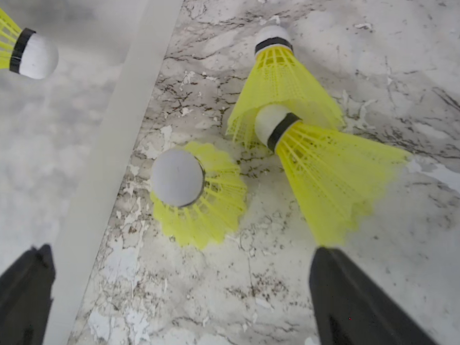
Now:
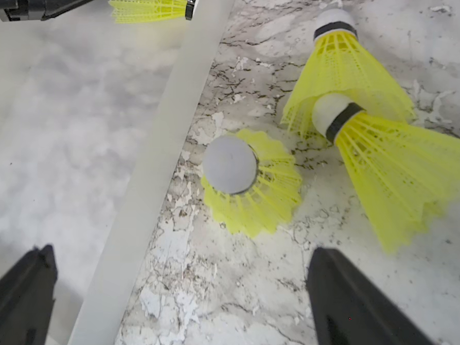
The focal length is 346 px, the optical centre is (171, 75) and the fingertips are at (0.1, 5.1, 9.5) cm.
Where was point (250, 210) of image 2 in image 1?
[198, 221]
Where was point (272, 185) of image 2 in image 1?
[219, 195]
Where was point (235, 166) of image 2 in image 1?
[183, 178]
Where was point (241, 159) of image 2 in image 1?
[188, 171]
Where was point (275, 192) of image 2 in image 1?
[222, 202]
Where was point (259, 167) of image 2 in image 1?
[205, 178]
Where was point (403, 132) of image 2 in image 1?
[334, 139]
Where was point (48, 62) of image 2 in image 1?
out of view
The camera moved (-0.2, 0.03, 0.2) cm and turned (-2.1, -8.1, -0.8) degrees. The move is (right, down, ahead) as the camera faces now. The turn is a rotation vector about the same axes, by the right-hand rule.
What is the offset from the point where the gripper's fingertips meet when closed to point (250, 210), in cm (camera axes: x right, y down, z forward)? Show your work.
Match in image 1: (198, 221)
Lens distortion: small
With the camera's turn undone = (198, 221) rotated by (2.1, 8.1, 0.8) degrees = (245, 210)
Disparity in x = 245 − 250 = -5 px, too small to triangulate
Depth ≈ 19.2 cm
Right of the camera ≈ 4.4 cm
Down from the camera ≈ 7.0 cm
Offset = (right, down, depth) − fingertips = (4.4, 7.0, 19.2) − (0.1, 5.1, 9.5) = (4.3, 1.9, 9.7) cm
Between the fingers? no
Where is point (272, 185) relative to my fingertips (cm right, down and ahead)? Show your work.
Match in image 1: (219, 195)
Lens distortion: small
With the camera's turn undone = (219, 195) rotated by (2.1, 8.1, 0.8) degrees = (268, 185)
Disparity in x = 268 − 272 = -4 px, too small to triangulate
Depth ≈ 18.9 cm
Right of the camera ≈ 5.5 cm
Down from the camera ≈ 5.6 cm
Offset = (right, down, depth) − fingertips = (5.5, 5.6, 18.9) − (0.1, 5.1, 9.5) = (5.4, 0.5, 9.4) cm
Between the fingers? no
